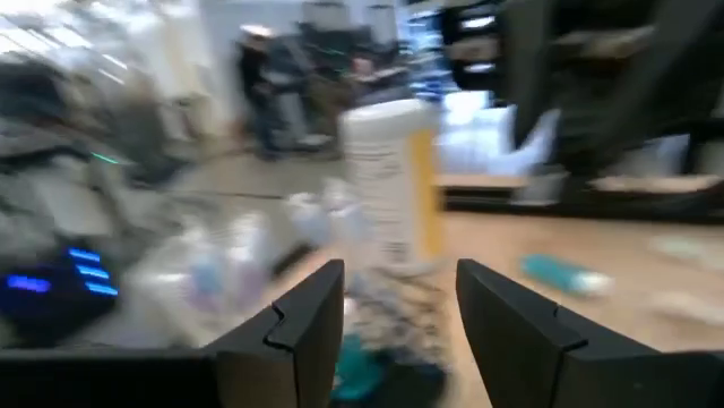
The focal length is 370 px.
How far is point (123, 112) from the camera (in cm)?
313.6
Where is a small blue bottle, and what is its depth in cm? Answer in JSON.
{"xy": [563, 275], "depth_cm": 40.4}
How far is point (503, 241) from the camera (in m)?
0.518
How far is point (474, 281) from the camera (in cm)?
9.1
